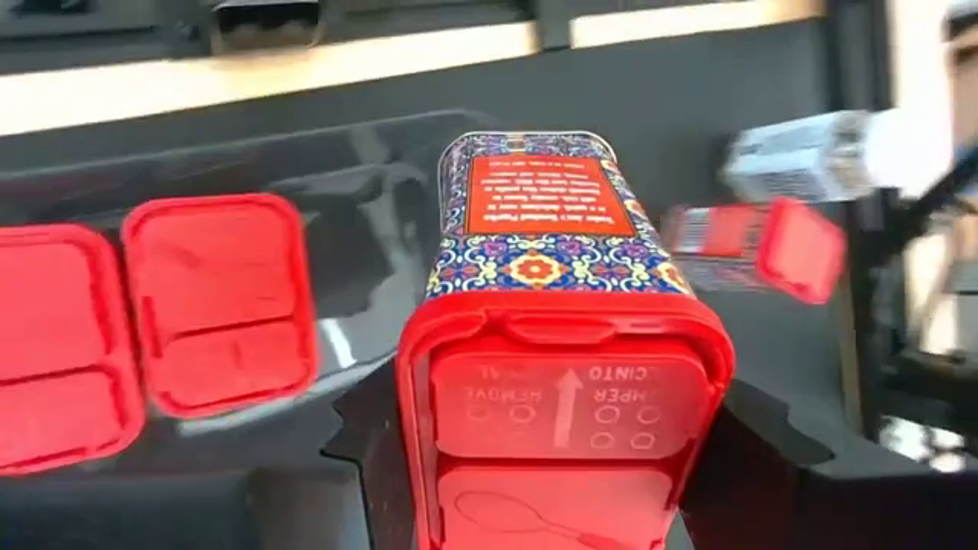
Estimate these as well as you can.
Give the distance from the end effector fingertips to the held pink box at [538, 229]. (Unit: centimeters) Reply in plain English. The straight-line distance between the gripper tips and the held pink box at [538, 229] is 3.8 cm.
